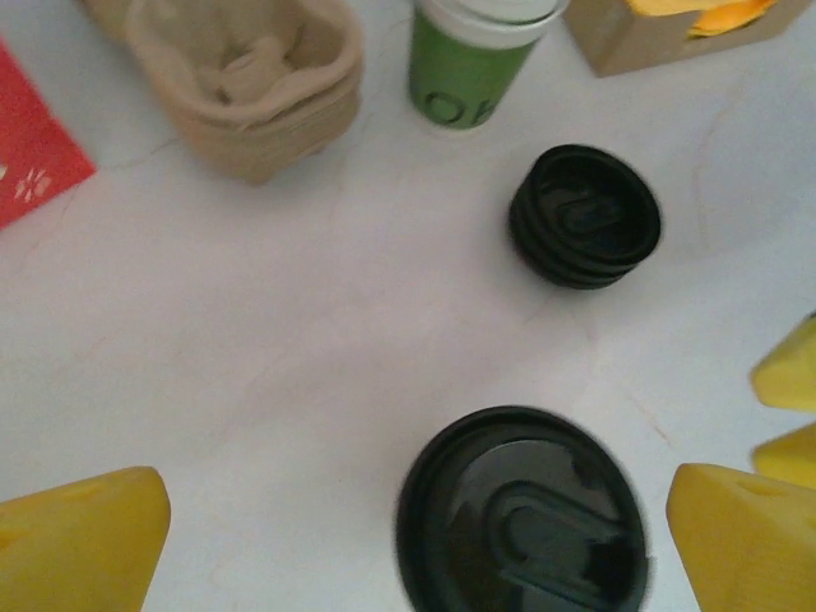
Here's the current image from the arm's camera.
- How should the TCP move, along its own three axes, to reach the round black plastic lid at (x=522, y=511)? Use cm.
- 3.4 cm right; 5.7 cm down; 4.7 cm forward
